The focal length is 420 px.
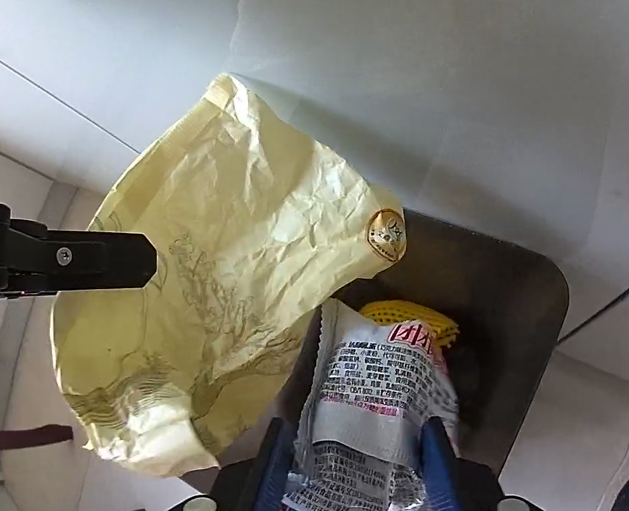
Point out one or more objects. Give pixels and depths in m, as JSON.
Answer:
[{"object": "silver printed snack wrapper", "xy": [372, 398], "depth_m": 0.111}]

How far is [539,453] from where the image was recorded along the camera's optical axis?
43.6 centimetres

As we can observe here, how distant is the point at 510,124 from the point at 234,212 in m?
0.105

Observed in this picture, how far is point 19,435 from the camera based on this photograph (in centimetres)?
64.1

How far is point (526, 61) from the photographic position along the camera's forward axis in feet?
0.285

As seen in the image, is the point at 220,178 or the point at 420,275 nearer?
the point at 220,178

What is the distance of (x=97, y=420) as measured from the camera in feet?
0.412

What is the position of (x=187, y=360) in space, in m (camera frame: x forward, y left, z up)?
(0.150, 0.049, -0.038)

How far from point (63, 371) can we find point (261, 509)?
100 millimetres

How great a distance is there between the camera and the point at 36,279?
10.0 centimetres

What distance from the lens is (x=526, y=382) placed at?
184 millimetres

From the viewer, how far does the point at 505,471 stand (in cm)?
44.6

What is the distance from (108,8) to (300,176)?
0.109 m

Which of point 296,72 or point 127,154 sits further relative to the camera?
point 127,154

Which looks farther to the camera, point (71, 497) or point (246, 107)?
point (71, 497)

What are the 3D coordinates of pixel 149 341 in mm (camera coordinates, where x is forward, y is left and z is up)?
(146, 63, -30)

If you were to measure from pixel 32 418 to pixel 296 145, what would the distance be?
1117 mm

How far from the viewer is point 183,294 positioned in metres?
0.155
